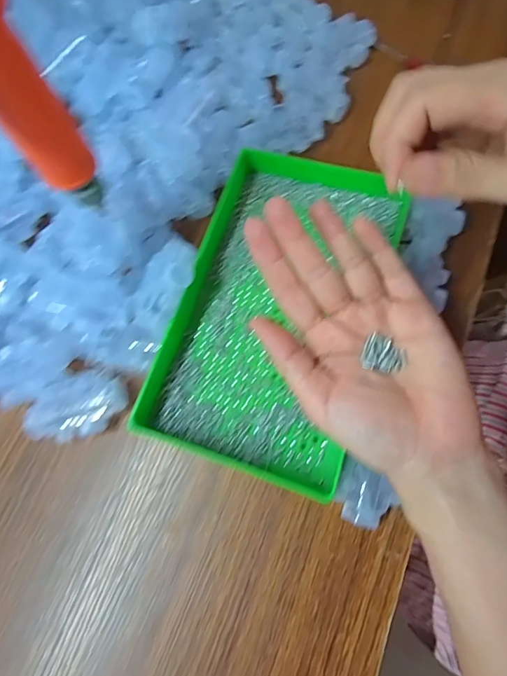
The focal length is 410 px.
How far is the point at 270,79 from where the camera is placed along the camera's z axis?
378 millimetres

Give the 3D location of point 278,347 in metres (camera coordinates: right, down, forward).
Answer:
(0.014, 0.004, 0.223)

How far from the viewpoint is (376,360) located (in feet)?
0.709

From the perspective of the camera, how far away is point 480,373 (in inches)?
15.10

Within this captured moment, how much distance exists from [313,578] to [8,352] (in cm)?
27.5

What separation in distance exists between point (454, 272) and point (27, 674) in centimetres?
42.7

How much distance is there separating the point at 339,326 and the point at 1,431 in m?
0.294

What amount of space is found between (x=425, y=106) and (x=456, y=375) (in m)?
0.128

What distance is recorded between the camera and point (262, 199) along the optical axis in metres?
0.355

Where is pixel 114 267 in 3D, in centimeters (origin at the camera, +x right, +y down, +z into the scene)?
(-10.6, -5.5, 31.8)

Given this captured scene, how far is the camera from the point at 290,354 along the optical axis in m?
0.222

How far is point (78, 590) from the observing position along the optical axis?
31.4cm

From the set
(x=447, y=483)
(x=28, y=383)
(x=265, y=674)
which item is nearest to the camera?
(x=447, y=483)

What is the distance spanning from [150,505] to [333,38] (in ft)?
1.470

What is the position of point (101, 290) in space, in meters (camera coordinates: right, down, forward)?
(-0.115, -0.038, 0.316)

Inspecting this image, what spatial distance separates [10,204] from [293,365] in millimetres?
281

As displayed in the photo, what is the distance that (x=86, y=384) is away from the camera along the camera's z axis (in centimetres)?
32.6

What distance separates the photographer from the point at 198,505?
0.315 meters

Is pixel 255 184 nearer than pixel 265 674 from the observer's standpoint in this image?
No

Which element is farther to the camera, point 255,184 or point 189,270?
point 255,184

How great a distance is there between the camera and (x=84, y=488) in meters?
0.337

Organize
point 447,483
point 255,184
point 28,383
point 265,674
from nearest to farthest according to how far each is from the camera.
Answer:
1. point 447,483
2. point 265,674
3. point 28,383
4. point 255,184
